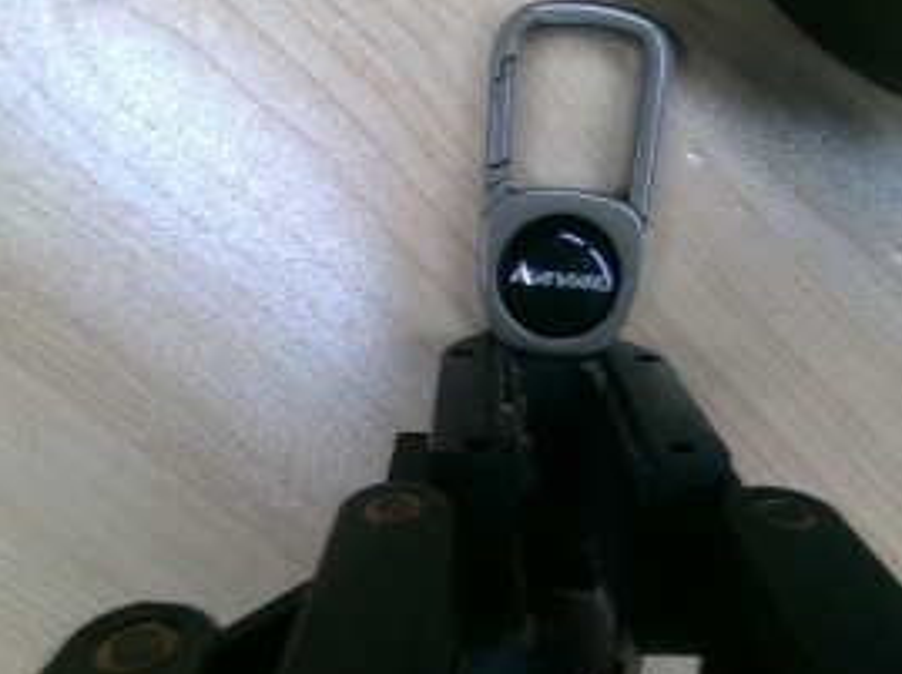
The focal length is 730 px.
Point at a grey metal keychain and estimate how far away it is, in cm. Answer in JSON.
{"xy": [561, 236], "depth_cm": 8.0}
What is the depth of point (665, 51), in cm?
9.0
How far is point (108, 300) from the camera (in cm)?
10.3
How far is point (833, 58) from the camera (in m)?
0.091
